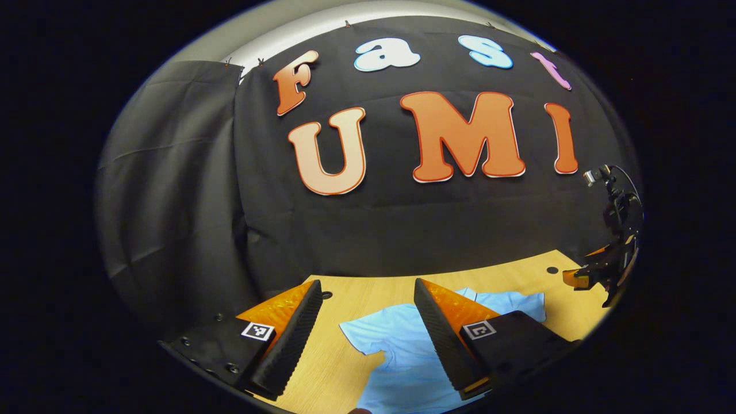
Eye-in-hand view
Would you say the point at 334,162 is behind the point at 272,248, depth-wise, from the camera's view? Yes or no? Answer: no
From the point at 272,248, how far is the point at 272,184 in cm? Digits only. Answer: 32
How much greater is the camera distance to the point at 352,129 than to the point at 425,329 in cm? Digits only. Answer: 21
